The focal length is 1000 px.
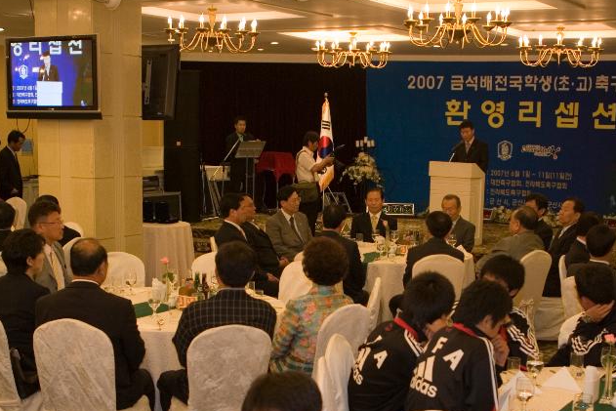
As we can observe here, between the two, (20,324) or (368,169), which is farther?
(368,169)

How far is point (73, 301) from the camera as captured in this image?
5.29m

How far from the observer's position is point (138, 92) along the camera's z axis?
10.6 metres

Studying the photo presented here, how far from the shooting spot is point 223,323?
5.27 m

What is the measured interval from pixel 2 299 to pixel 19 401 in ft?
1.93

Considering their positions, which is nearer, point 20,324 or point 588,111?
point 20,324

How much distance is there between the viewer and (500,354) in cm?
475

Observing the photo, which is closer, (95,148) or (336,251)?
(336,251)

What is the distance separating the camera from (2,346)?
215 inches

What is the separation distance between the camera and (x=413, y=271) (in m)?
8.10

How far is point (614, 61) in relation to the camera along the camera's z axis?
18.3m

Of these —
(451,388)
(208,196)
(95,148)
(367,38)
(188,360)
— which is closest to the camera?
(451,388)

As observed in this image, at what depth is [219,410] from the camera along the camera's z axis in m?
5.19

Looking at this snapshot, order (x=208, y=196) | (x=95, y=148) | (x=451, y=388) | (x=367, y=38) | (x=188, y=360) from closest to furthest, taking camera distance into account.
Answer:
(x=451, y=388)
(x=188, y=360)
(x=95, y=148)
(x=367, y=38)
(x=208, y=196)

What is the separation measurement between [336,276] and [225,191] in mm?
14860

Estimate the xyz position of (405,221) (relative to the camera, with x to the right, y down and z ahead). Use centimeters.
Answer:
(184, 30, 1874)

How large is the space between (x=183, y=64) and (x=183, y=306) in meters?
15.9

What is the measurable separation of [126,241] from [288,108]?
11915 millimetres

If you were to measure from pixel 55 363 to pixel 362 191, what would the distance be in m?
16.2

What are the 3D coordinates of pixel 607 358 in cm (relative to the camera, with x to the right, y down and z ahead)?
(135, 69, 440)

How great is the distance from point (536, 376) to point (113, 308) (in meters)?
2.21

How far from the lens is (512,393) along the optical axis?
4.41m

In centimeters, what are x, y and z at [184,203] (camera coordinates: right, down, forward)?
(-208, -2, 1696)
